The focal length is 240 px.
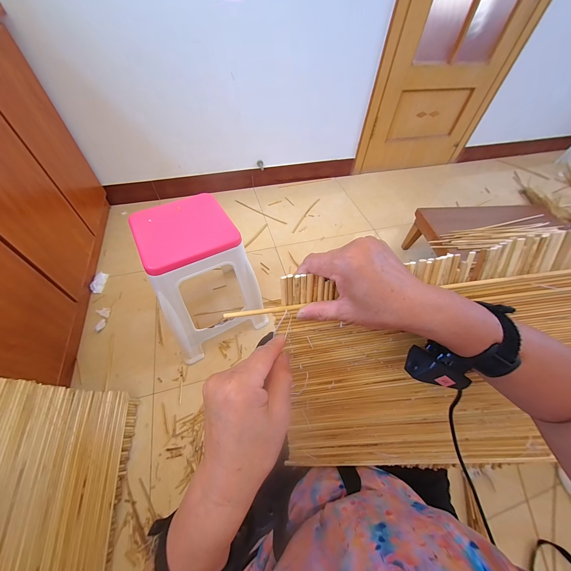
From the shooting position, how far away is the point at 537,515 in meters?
0.667

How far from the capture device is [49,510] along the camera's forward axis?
50.6cm

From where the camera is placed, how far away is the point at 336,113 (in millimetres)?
1406

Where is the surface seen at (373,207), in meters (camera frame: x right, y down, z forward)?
(0.559, -0.499, 1.534)

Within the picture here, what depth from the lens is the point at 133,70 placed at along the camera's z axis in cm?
111.0

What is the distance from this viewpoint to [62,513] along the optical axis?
521 millimetres

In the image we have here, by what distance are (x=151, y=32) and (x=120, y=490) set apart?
170.5cm

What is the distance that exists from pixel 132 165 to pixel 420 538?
169.0cm

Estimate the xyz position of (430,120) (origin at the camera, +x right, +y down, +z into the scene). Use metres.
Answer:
(0.939, -1.066, 1.556)

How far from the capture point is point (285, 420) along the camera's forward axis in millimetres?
197

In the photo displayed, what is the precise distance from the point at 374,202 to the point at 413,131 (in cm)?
54.1

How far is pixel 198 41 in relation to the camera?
42.72 inches

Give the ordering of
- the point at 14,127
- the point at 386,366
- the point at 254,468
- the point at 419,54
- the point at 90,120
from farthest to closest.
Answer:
the point at 419,54 > the point at 90,120 > the point at 14,127 > the point at 386,366 > the point at 254,468

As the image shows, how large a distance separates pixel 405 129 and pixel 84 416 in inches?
82.42

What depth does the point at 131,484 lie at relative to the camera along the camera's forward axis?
26.49 inches

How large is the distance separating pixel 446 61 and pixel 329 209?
0.995m

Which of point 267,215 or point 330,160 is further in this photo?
point 330,160

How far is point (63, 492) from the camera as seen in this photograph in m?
0.538

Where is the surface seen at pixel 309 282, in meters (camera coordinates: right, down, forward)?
(0.025, -0.003, 0.248)

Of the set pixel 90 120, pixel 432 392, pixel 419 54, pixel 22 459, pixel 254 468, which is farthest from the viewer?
pixel 419 54

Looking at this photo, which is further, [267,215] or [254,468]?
[267,215]

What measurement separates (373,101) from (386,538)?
1.760 meters

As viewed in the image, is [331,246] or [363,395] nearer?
[363,395]
